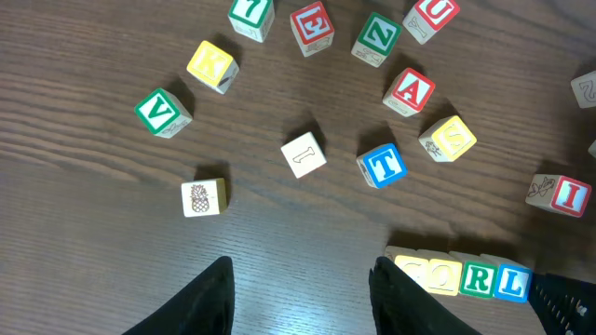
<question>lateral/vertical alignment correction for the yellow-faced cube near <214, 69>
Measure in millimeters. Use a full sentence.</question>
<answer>The lateral and vertical move bringing the gripper in line with the yellow-faced cube near <214, 69> is 72mm to the left and 35mm up.</answer>
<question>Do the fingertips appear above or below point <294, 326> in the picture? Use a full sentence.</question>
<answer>In the picture, the fingertips are above point <294, 326>.</answer>
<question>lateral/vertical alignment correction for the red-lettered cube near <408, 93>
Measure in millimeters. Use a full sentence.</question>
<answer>The lateral and vertical move bringing the gripper in line with the red-lettered cube near <408, 93> is 94mm to the right and 16mm up.</answer>
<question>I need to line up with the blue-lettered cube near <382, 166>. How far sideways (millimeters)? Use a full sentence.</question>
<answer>The lateral offset of the blue-lettered cube near <382, 166> from the gripper fingertips is 71mm to the right.</answer>
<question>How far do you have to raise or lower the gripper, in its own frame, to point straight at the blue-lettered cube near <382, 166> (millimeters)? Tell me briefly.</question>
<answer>You'd move 41mm down.</answer>
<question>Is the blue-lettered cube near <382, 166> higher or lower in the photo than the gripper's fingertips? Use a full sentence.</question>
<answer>The blue-lettered cube near <382, 166> is higher in the photo.</answer>
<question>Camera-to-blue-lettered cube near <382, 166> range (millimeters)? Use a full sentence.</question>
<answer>The blue-lettered cube near <382, 166> appears at a camera distance of 260mm.</answer>
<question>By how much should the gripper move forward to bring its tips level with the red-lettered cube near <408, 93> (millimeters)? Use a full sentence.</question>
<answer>The approach depth from the fingertips to the red-lettered cube near <408, 93> is about 190mm.</answer>
